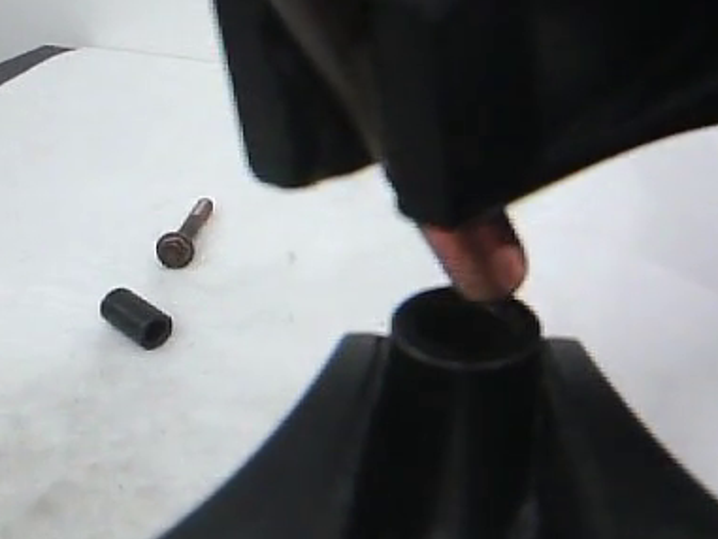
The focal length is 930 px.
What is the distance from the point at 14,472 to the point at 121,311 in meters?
0.09

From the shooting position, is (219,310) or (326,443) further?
(219,310)

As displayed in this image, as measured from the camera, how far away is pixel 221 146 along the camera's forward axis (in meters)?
0.66

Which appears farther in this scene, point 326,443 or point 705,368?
point 705,368

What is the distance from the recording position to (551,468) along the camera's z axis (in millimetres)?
102

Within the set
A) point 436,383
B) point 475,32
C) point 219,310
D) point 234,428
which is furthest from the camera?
point 219,310

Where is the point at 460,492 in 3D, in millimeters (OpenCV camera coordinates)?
(12, 25, 108)

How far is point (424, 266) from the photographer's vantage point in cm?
50.6

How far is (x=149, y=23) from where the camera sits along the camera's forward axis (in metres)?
0.80

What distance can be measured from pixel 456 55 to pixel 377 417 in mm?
42

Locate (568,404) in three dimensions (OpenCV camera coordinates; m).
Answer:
(0.022, 0.014, 0.098)

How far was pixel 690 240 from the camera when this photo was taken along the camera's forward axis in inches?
20.68

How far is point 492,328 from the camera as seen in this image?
0.362 feet

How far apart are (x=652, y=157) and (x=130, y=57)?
462 mm

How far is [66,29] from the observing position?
0.84 metres

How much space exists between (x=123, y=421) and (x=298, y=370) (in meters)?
0.07

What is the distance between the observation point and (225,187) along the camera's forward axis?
1.964ft

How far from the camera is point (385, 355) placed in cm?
11.1

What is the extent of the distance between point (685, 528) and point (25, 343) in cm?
41.9

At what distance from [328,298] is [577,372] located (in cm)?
37.8

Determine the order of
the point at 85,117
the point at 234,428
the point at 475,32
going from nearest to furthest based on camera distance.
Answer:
the point at 475,32, the point at 234,428, the point at 85,117

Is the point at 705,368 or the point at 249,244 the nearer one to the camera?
the point at 705,368

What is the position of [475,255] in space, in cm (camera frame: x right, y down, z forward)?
(1.3, -0.1, 10.1)
